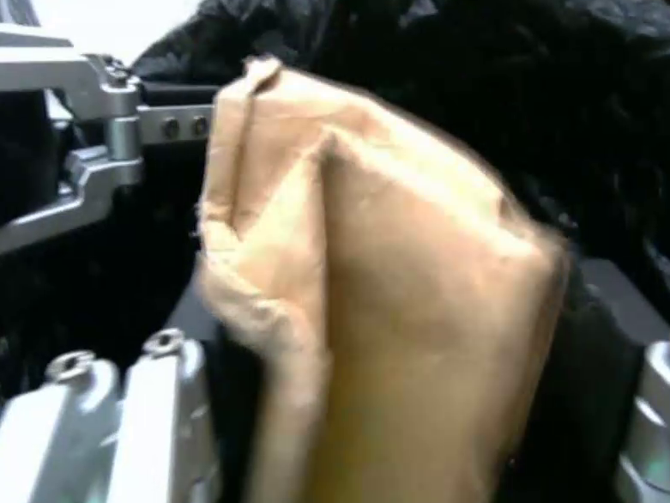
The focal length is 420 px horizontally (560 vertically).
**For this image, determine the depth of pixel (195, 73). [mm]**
161 millimeters

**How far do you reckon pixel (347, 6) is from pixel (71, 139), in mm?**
98 millimeters

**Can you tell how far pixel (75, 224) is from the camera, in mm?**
127 millimeters

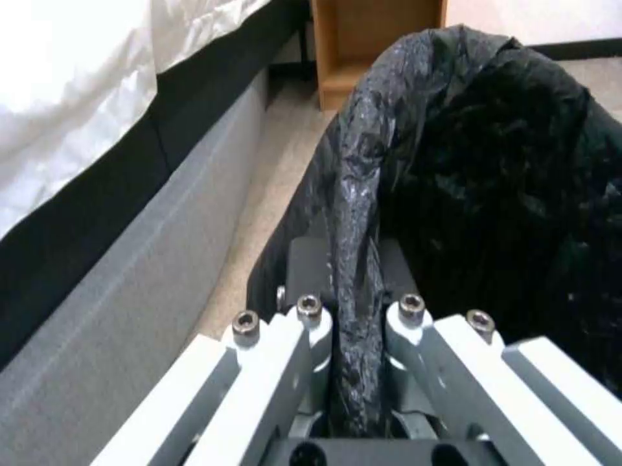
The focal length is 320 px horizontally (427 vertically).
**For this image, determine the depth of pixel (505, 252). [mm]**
197 millimeters

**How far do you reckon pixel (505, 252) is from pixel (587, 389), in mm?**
146 millimeters

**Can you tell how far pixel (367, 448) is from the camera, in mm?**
61 millimeters

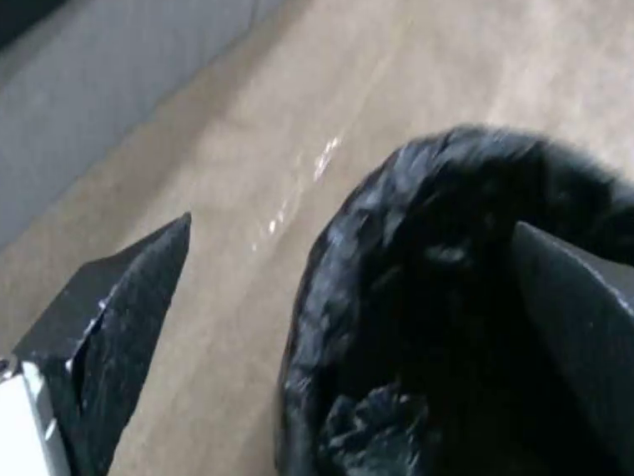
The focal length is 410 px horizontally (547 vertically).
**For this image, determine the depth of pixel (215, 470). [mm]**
379 millimeters

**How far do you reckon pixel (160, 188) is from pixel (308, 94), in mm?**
230 millimeters

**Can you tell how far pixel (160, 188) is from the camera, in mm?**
482 millimeters

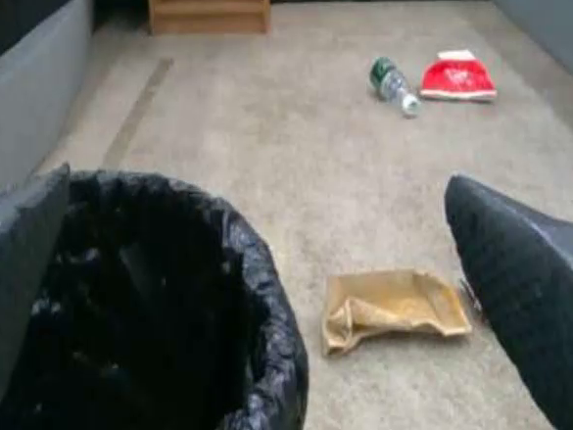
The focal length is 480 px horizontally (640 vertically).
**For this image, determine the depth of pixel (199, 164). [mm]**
936 millimeters

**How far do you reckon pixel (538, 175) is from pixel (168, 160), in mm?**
700 millimeters

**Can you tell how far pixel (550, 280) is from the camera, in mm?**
103 millimeters

